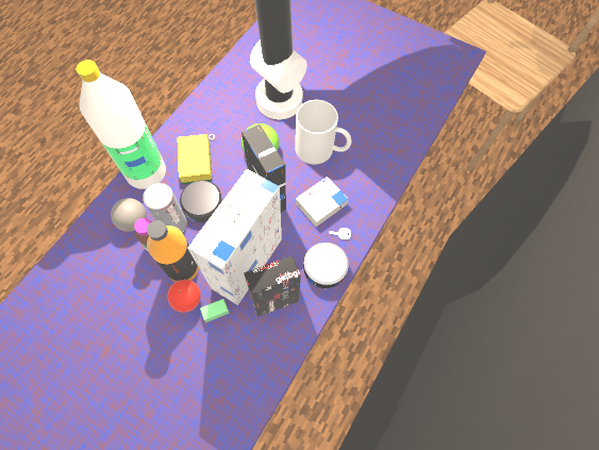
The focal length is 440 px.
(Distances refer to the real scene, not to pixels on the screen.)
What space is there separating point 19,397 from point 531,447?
0.792 meters

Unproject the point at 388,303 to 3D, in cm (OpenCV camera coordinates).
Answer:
(36.2, 32.0, 180.7)

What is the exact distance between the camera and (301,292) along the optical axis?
853mm

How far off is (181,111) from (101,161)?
121.7 centimetres

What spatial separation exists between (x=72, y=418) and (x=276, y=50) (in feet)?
2.491

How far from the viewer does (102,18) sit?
241.3 centimetres

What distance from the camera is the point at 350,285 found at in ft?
6.015

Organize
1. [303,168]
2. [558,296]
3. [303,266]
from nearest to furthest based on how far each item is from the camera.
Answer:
[558,296] < [303,266] < [303,168]

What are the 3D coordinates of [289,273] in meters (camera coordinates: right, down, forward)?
(-0.015, 0.077, 0.695)

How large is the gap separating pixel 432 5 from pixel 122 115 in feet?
7.560

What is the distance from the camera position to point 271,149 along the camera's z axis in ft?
2.524

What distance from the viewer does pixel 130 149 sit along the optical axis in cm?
80.5

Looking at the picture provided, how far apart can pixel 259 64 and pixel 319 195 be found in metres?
0.297

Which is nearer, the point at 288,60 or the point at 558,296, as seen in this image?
the point at 558,296

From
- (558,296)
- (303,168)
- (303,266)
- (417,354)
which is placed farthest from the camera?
(417,354)

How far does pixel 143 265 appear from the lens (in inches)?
34.12

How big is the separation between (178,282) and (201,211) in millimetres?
154

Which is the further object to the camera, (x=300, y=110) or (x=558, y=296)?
(x=300, y=110)

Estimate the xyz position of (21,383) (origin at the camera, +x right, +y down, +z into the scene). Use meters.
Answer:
(-0.493, 0.282, 0.773)

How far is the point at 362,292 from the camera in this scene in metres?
1.824

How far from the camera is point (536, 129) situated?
2.171 metres

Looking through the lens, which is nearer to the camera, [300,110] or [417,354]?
[300,110]

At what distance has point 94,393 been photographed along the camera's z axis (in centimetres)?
77.0
